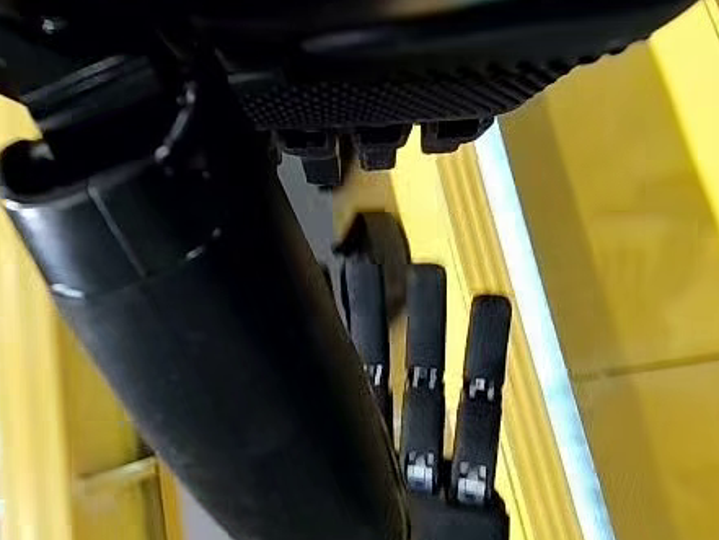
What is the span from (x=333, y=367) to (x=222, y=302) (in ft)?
0.059

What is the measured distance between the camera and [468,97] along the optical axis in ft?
0.225

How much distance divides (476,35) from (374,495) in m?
0.060

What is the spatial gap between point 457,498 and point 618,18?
174mm

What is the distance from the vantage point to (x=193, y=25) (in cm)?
5.2

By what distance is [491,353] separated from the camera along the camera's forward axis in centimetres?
21.3

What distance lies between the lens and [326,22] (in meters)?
0.052

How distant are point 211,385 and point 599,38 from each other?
0.057 meters

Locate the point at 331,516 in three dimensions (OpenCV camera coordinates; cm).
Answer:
(-0.4, 3.4, 6.5)

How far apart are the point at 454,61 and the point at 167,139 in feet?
0.110

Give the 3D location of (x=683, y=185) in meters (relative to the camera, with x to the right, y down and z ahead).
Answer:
(0.419, -0.108, 0.671)

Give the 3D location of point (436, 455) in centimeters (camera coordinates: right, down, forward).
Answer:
(2.9, 7.2, 18.6)

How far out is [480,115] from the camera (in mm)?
77

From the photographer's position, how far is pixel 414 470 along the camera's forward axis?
0.599ft

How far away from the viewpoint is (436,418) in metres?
0.189

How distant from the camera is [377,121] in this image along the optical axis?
7.5 centimetres

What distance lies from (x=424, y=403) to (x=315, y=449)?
136 millimetres

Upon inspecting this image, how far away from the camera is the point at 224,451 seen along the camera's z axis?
0.190ft
